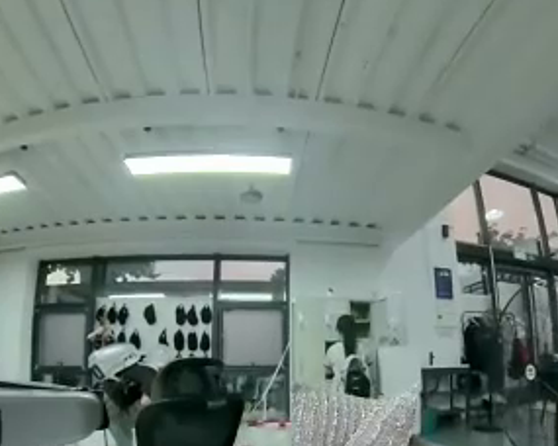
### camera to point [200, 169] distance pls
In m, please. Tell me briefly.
Point [200, 169] appears at a camera distance of 2.22 metres.

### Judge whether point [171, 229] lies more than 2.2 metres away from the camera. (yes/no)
yes

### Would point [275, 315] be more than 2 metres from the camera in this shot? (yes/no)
yes

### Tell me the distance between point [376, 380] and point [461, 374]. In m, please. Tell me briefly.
The distance from point [376, 380] to point [461, 374] is 1.31 metres.

